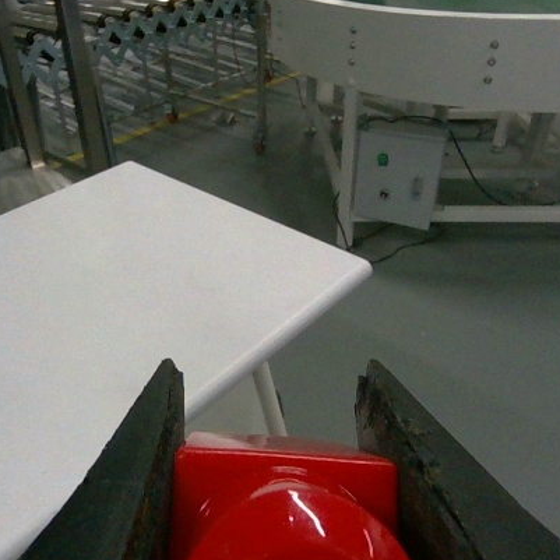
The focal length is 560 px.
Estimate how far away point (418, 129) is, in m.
1.650
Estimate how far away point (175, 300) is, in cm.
63.5
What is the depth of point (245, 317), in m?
0.601
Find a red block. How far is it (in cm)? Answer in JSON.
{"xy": [260, 499], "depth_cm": 7.0}
